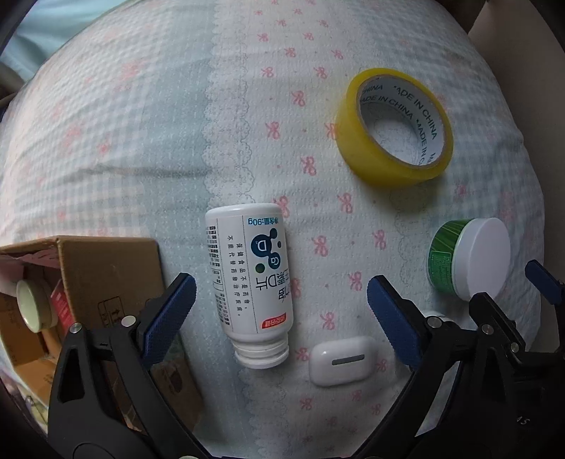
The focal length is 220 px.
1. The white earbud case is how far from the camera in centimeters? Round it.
approx. 13 cm
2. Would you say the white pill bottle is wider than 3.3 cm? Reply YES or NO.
YES
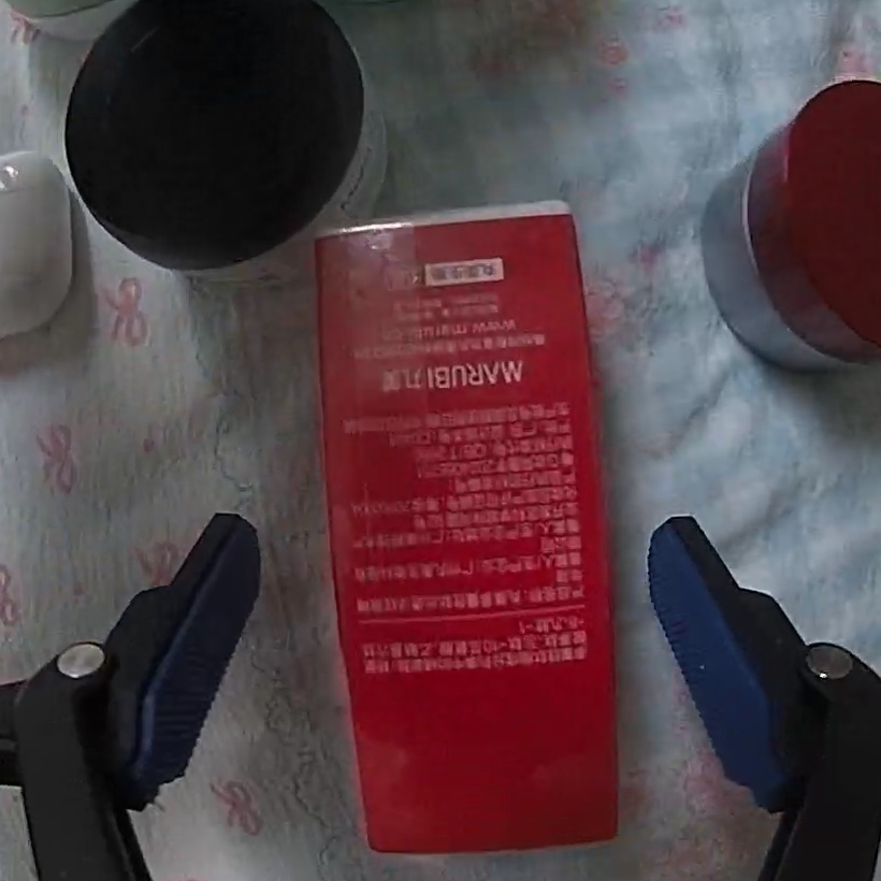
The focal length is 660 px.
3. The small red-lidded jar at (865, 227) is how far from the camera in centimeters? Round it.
approx. 10 cm
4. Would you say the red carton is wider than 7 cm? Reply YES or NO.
NO
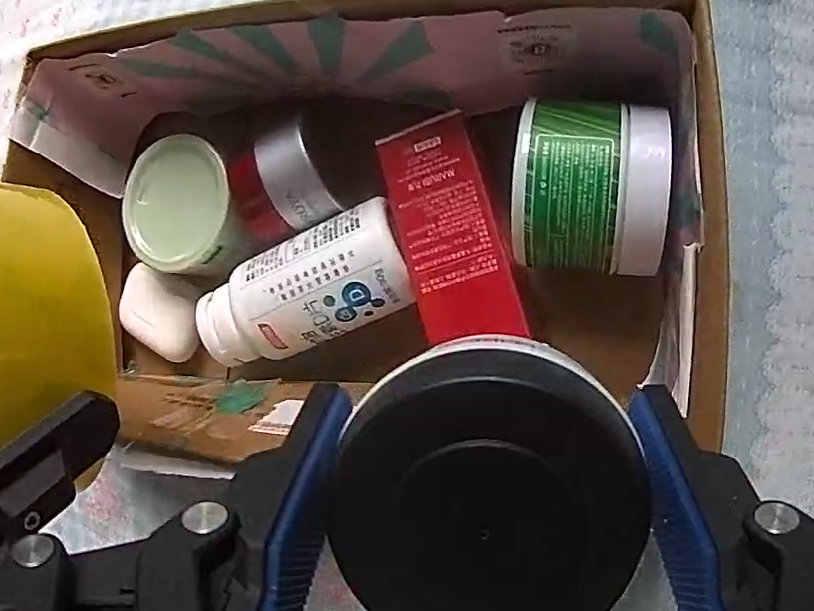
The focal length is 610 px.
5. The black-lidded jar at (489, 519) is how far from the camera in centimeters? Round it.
approx. 8 cm
